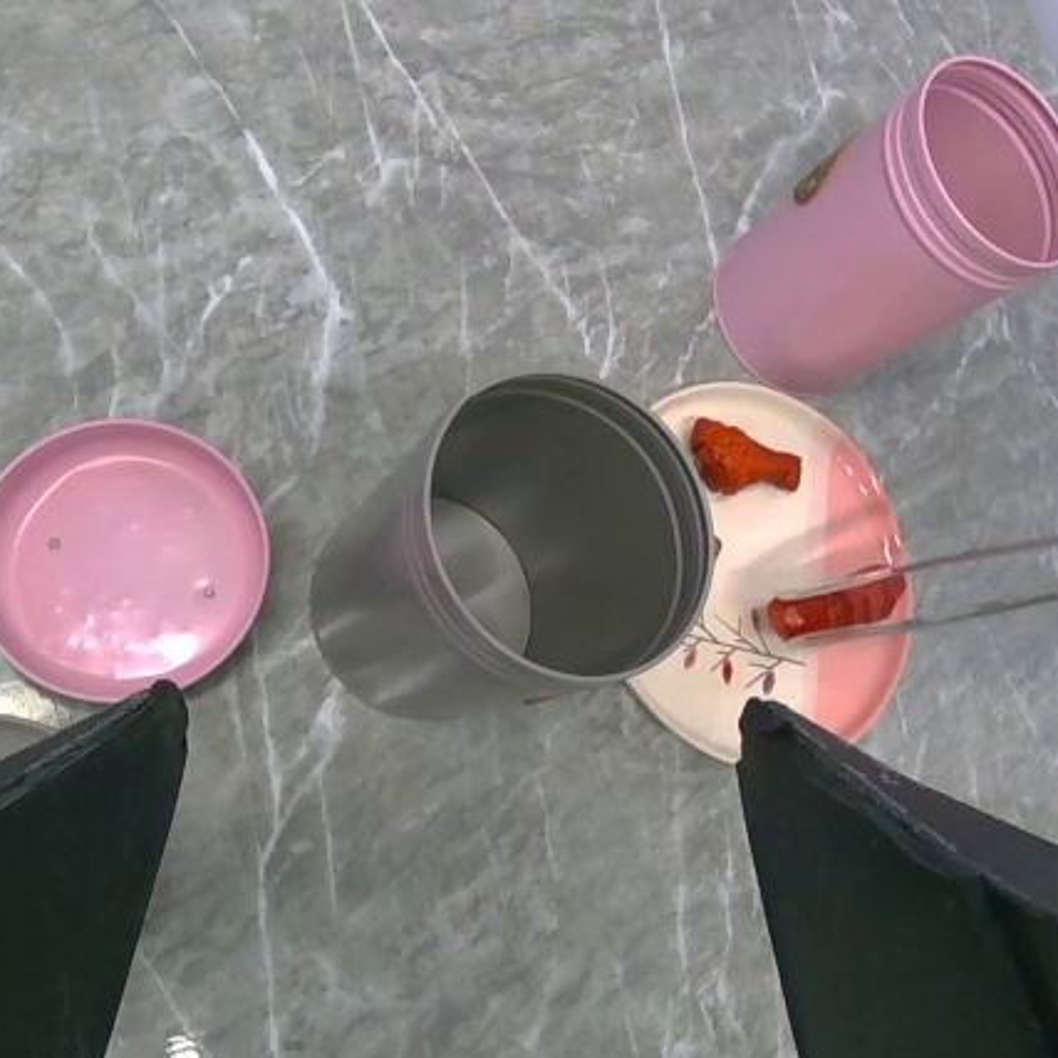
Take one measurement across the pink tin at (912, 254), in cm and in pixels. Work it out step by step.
True span ≈ 9.8 cm
Edge pixels: (833, 160), (964, 315)
Apparent span = √((964 - 833)² + (315 - 160)²) = 203 px
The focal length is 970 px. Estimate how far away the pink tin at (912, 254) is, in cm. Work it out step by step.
Distance from the camera = focal length × true span / apparent span = 970 × 9.8 / 203 = 46.8 cm
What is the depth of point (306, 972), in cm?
40.2
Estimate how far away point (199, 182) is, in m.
0.45
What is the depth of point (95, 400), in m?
0.41
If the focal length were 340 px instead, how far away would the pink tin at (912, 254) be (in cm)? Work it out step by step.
Distance from the camera = focal length × true span / apparent span = 340 × 9.8 / 203 = 16.4 cm
